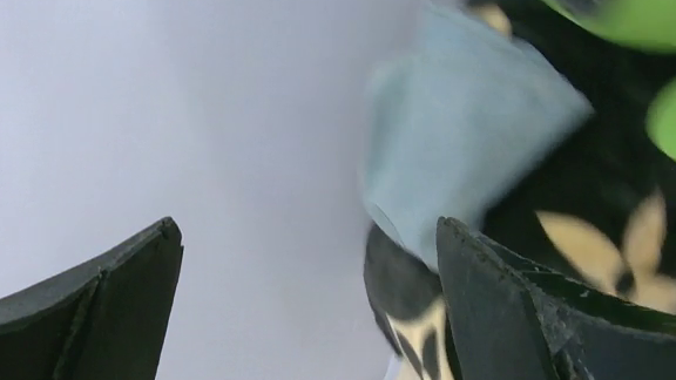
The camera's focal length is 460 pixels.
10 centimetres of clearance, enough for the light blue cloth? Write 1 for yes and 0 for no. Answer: 0
